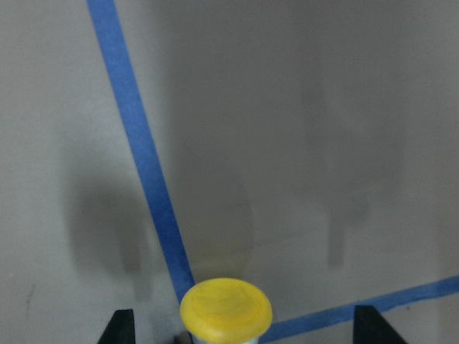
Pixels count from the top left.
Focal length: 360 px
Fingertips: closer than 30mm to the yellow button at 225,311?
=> Yes
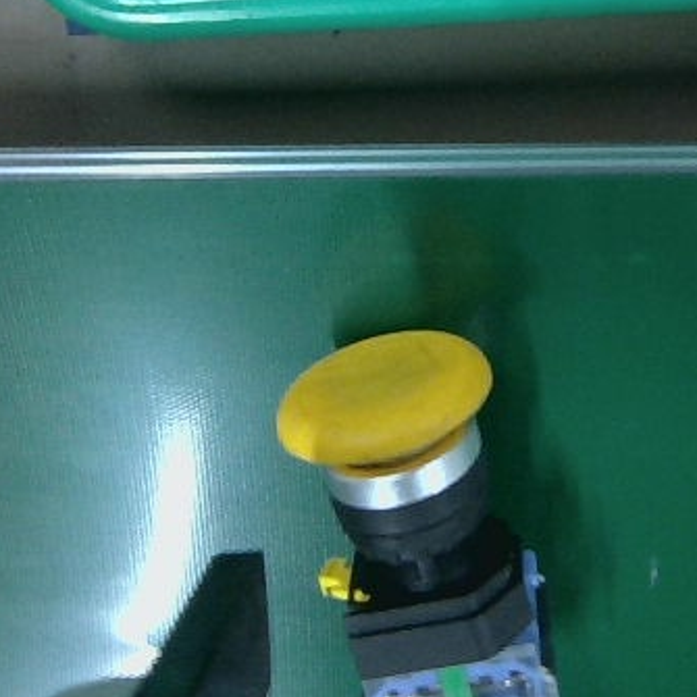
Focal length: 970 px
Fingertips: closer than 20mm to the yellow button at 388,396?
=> No
